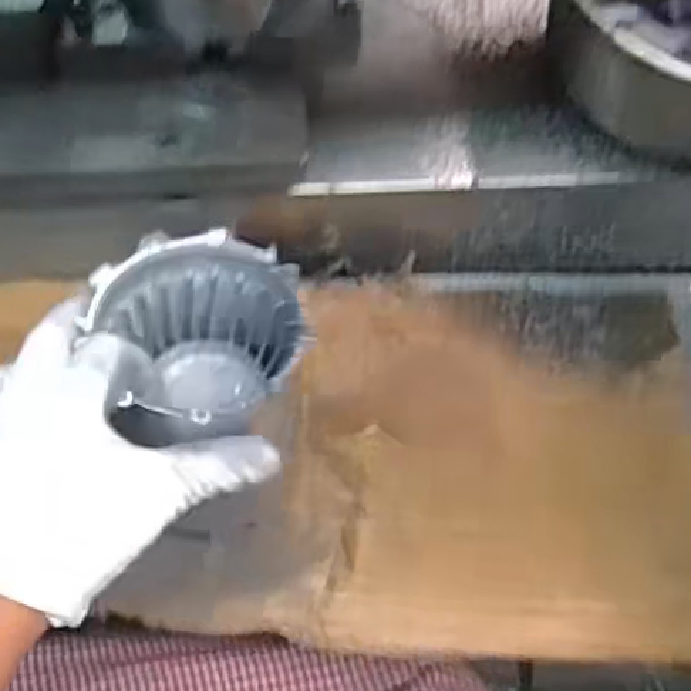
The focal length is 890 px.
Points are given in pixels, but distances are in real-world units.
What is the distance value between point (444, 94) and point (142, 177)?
19.0cm

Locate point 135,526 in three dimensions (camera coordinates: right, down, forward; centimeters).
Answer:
(-8.4, 7.3, 34.6)

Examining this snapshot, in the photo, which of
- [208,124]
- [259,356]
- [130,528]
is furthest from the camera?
[208,124]

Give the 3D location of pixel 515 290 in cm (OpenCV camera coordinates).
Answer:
(9.4, -2.9, 55.1)

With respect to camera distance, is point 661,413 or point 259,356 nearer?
point 259,356

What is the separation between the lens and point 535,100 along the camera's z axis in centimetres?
53.7

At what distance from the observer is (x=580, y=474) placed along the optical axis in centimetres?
49.2

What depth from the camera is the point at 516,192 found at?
1.752 feet

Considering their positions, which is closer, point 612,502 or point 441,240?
point 612,502

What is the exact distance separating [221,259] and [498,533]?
20.0 centimetres

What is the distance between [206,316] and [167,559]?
0.12 meters

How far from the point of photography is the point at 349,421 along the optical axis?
49.0 centimetres

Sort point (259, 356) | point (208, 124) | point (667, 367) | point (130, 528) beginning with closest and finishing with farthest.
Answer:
point (130, 528)
point (259, 356)
point (208, 124)
point (667, 367)

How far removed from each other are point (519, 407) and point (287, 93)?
8.17 inches

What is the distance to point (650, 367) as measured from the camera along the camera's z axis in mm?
524

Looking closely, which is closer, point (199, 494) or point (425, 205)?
point (199, 494)

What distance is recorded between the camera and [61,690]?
0.56 m

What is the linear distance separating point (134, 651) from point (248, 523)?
0.22 metres

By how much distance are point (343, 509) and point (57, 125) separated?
9.75 inches

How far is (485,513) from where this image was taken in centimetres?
47.6

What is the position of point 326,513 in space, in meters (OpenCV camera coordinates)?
(-0.011, 0.087, 0.459)

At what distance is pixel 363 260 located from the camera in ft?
1.85

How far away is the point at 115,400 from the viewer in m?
0.34
